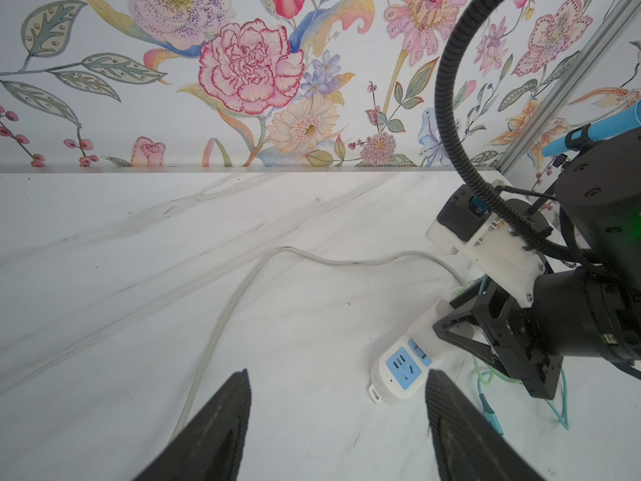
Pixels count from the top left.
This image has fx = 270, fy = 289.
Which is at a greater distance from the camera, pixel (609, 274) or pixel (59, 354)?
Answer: pixel (59, 354)
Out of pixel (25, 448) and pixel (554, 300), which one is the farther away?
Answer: pixel (25, 448)
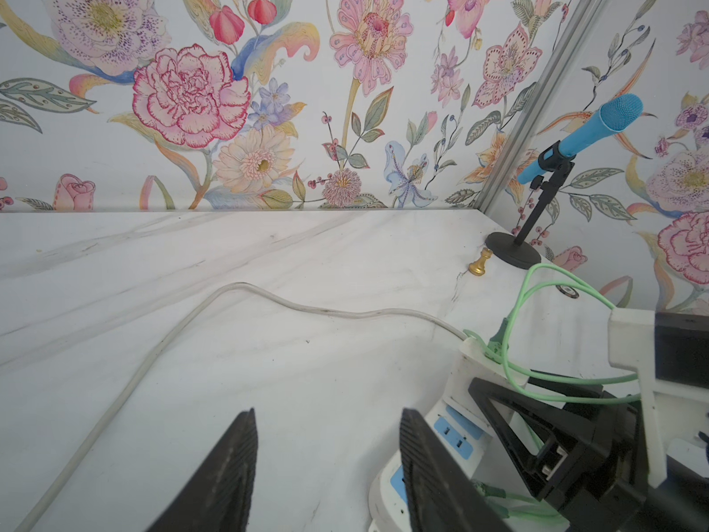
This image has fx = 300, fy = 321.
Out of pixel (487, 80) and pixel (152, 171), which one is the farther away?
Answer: pixel (487, 80)
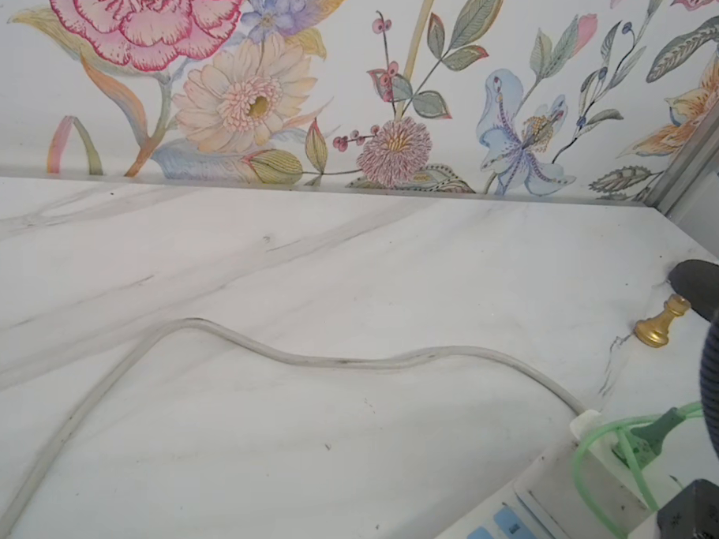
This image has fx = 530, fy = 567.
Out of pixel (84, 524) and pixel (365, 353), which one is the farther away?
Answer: pixel (365, 353)
